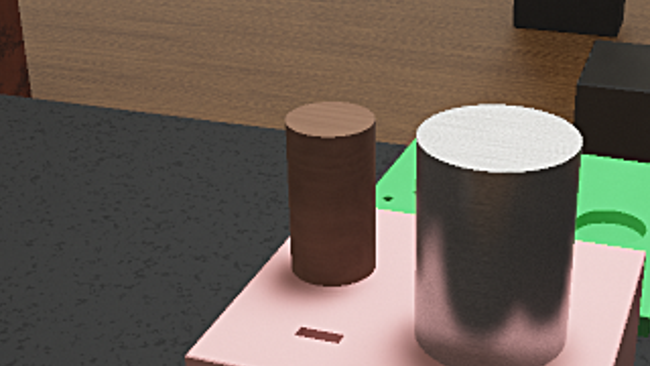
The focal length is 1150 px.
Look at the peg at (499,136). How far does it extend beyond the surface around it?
7 cm
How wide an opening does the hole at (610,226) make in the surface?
4 cm
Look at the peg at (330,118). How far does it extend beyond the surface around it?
6 cm
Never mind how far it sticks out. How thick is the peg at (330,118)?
3 cm
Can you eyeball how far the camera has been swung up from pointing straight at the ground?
64 degrees
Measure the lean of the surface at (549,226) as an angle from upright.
0 degrees
